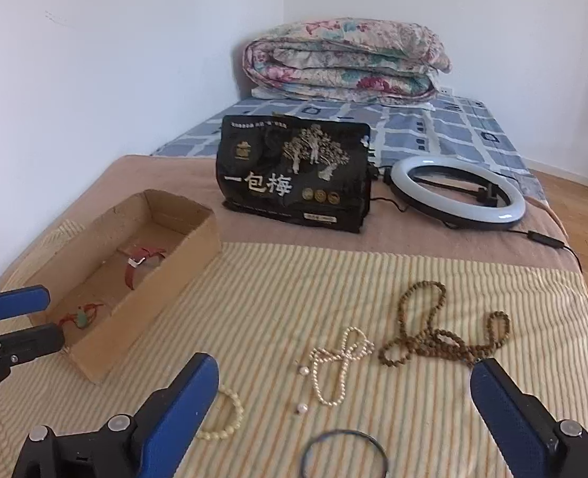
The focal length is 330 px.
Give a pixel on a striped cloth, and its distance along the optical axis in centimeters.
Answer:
(254, 288), 38.2 centimeters

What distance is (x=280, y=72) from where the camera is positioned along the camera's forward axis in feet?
3.626

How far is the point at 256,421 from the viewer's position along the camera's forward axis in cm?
25.2

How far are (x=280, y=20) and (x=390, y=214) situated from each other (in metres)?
1.410

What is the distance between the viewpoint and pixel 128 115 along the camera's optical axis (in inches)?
28.98

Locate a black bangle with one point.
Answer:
[343, 469]

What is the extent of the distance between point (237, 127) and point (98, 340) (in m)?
0.352

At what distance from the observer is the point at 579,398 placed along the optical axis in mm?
207

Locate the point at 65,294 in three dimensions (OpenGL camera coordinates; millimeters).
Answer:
(-330, -69, -377)

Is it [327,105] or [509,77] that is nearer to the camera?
[327,105]

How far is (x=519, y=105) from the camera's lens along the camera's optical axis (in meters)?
1.247

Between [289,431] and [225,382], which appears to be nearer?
[289,431]

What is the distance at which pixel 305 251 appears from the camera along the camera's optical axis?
0.422 m

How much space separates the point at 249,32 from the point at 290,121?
1.033 meters

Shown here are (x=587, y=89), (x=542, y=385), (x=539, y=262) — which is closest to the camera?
(x=542, y=385)

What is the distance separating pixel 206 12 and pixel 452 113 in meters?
0.968

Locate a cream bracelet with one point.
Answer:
[224,417]

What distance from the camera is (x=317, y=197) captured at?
44.9 centimetres

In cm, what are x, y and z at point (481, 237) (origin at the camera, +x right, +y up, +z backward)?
(28.0, 0.6, -43.3)

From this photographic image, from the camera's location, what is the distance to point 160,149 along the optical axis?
0.844 metres
